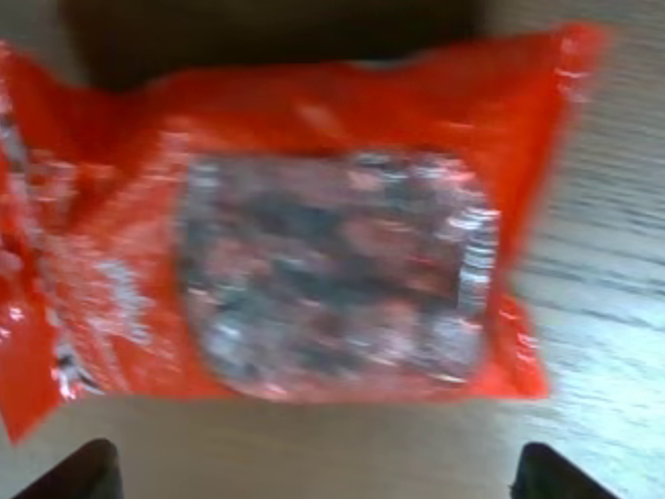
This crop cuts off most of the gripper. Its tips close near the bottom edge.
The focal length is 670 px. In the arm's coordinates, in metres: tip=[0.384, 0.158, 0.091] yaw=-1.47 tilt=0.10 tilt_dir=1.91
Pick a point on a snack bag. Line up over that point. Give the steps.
Snack bag: at (234, 232)
Going straight down, the gripper lands at: (337, 298)
Offset right in the picture: about -0.022 m
Offset up in the picture: about 0.013 m
Picture right, in the arm's axes = (cos(yaw), sin(yaw)) = (cos(-1.47), sin(-1.47)) = (0.101, -0.995)
Picture up, in the arm's axes = (-sin(yaw), cos(yaw)) = (0.995, 0.101)
Move = offset right * picture right + offset up * picture up = -0.022 * (0.101, -0.995) + 0.013 * (0.995, 0.101) = (0.011, 0.023) m
Goal = tip + move = (0.384, 0.158) + (0.011, 0.023) = (0.395, 0.181) m
Distance to move = sqrt(0.011^2 + 0.023^2) = 0.025 m
Lined up before the move (within 0.02 m)? 0.025 >= 0.02, so no
